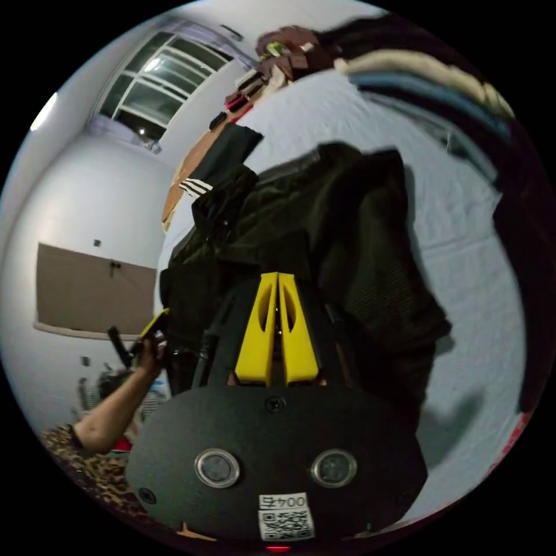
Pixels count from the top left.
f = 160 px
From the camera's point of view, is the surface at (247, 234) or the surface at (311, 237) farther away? the surface at (247, 234)
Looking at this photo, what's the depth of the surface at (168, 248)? 21.7 inches
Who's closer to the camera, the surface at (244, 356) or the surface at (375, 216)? the surface at (244, 356)
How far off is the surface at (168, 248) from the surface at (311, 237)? 24.3 inches
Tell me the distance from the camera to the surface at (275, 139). 10.7 inches
